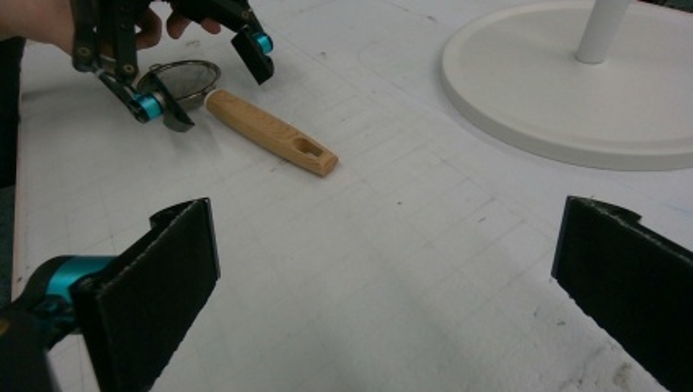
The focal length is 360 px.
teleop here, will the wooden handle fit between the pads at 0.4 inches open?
no
